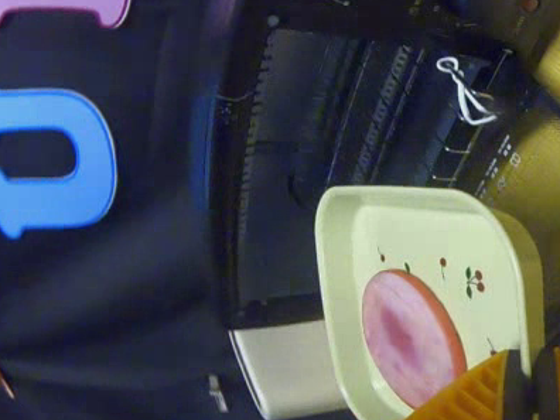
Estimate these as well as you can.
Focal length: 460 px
### Along the viewing direction, how far away is the spot at pixel (130, 171), in inches? Number only.
33.2

### Is the spot at pixel (154, 126) farther from the camera than the spot at pixel (383, 317)? Yes or no?
yes

### Find which of the spot at pixel (272, 364) and the spot at pixel (545, 161) lies farther from the camera.
spot at pixel (272, 364)

### Tell me whether the spot at pixel (142, 125) is closer to the camera than the spot at pixel (543, 253). Yes or no?
no

### I'd like to know the distance between the spot at pixel (383, 317) and the spot at pixel (545, 161). In inches, please. Number only.
5.8

